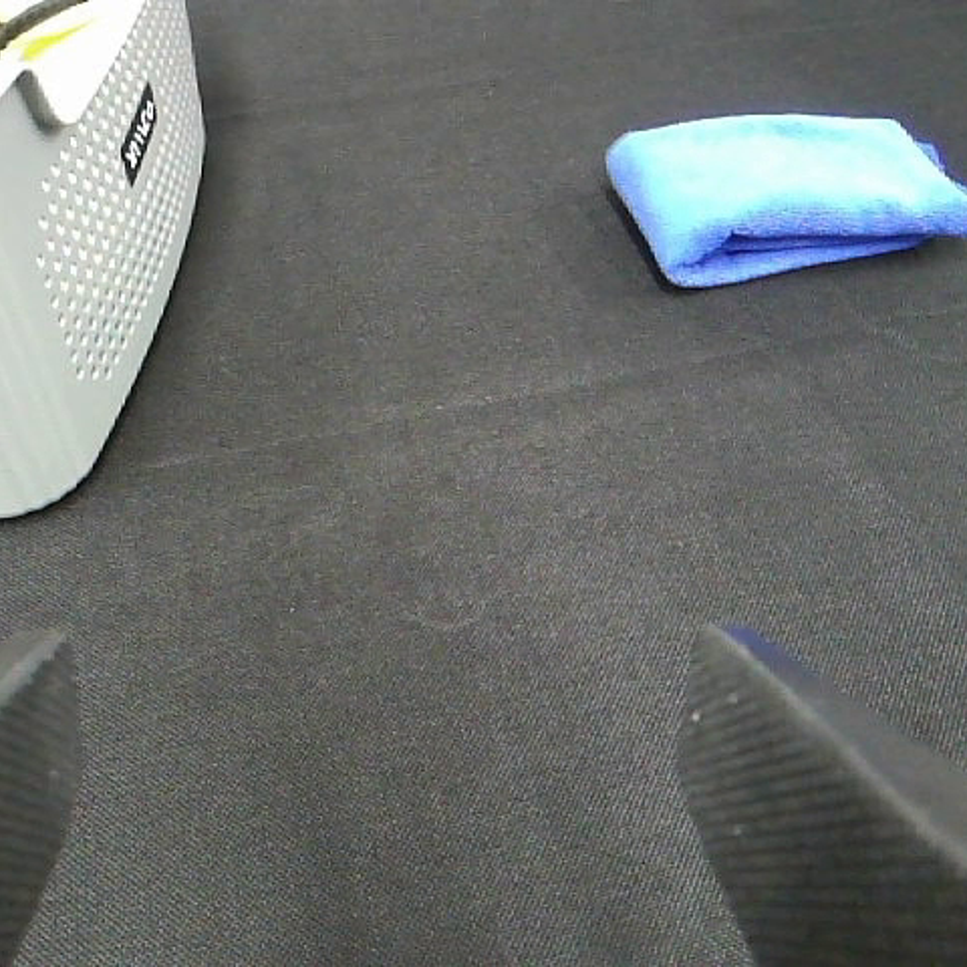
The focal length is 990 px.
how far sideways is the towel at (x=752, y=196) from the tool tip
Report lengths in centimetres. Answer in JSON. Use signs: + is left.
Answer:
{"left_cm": -18.7}
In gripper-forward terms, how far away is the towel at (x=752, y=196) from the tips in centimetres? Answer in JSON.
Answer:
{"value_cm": 39.2}
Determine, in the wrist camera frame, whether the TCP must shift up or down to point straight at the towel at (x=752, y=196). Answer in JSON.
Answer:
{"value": "up"}
